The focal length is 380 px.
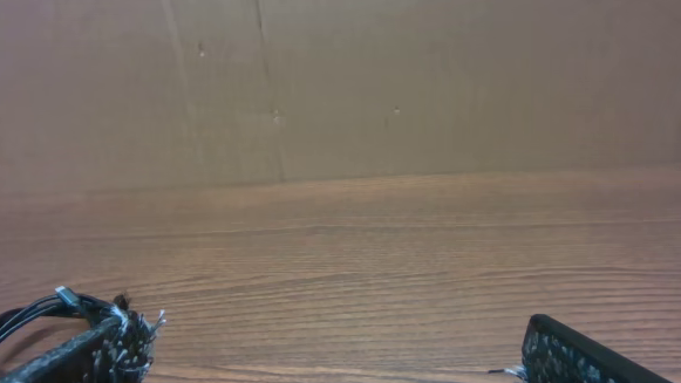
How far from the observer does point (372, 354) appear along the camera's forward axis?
311mm

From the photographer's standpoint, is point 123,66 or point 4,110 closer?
point 123,66

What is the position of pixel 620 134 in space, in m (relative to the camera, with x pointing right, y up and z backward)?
(0.416, 0.085, -0.561)

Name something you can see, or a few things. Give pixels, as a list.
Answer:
- cables (27, 317)

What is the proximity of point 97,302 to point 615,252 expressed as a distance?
52.4 centimetres

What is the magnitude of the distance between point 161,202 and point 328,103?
321mm

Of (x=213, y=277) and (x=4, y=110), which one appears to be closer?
(x=213, y=277)

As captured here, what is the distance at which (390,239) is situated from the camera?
1.507 ft

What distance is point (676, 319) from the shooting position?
12.26 inches

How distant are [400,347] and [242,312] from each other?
0.515 feet

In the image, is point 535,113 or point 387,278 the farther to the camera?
point 535,113

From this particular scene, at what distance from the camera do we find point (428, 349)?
31.0cm

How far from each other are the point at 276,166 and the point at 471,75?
335 mm

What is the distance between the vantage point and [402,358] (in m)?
0.304

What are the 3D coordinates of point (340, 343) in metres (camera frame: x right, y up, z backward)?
(0.000, -0.130, -0.324)

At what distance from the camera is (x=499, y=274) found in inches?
15.07

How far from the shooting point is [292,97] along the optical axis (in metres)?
0.586

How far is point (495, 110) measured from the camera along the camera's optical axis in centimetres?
56.4
